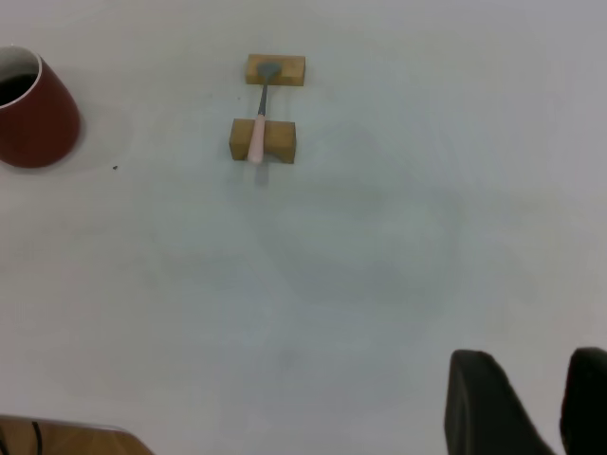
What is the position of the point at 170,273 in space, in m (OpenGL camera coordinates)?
(-0.113, -0.036, -0.509)

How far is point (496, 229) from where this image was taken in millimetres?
526

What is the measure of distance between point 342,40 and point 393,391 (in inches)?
15.34

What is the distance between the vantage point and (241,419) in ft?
1.46

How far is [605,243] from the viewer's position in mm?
518

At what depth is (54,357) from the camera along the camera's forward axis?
0.47m

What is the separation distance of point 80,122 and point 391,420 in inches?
16.31

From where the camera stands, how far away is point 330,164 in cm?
56.3

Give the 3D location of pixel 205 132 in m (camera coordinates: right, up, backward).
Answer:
(-0.094, 0.101, -0.584)

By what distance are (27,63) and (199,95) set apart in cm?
16.3

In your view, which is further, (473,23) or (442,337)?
(473,23)

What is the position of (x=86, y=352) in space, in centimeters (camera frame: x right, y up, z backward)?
(-17.3, -9.8, -47.4)

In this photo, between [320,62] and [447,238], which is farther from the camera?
[320,62]

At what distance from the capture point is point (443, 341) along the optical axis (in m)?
0.47

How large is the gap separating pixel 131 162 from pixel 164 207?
2.49 inches

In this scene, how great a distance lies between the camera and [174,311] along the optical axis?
0.49 metres

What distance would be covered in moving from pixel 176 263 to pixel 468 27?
1.375 ft

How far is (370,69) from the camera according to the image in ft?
2.04

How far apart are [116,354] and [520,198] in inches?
15.14

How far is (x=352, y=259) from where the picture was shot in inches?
20.19

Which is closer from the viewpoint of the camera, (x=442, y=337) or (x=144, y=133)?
(x=442, y=337)
